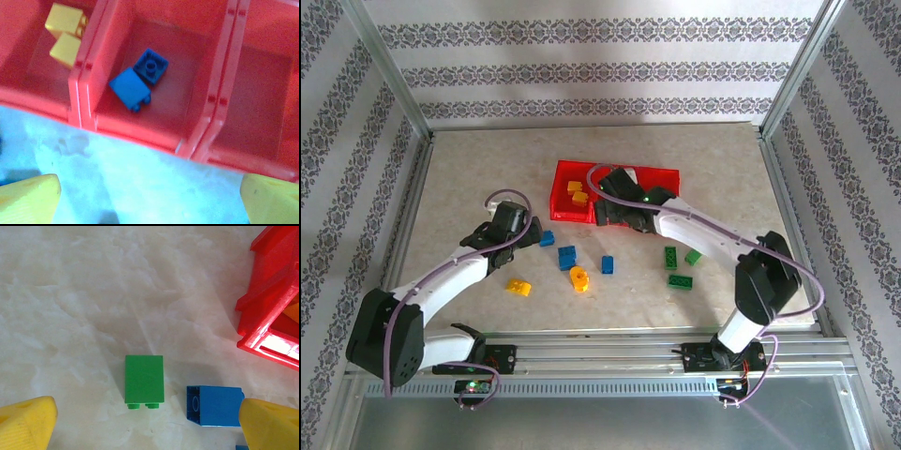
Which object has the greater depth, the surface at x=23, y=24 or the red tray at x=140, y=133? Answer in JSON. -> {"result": "surface at x=23, y=24"}
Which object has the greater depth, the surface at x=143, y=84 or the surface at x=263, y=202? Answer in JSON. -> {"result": "surface at x=143, y=84"}
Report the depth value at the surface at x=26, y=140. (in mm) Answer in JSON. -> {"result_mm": 231}
